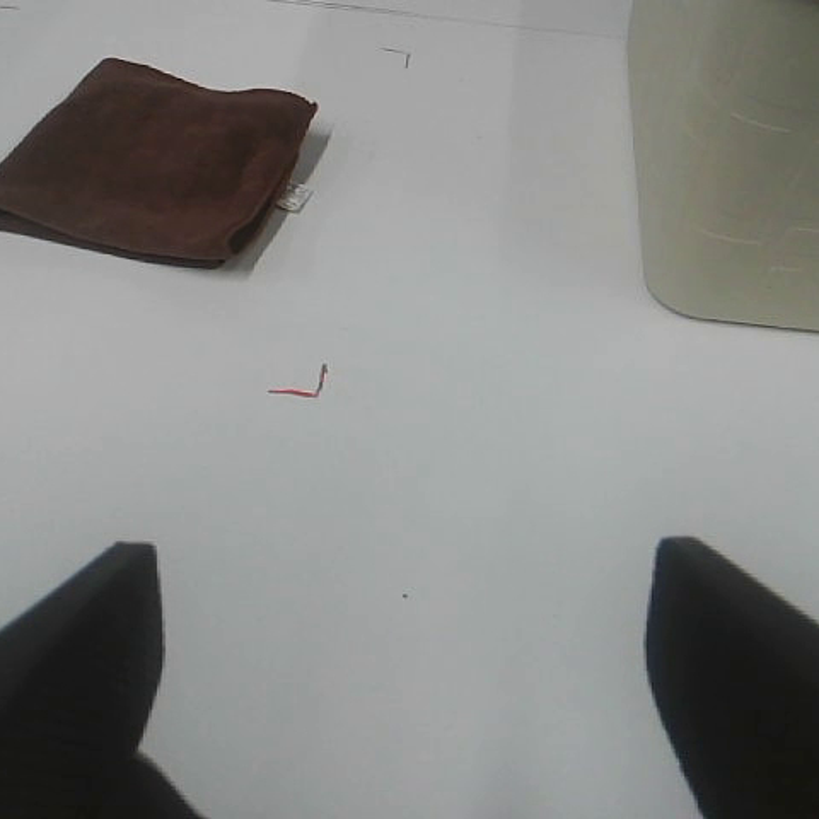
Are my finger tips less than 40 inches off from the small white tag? Yes.
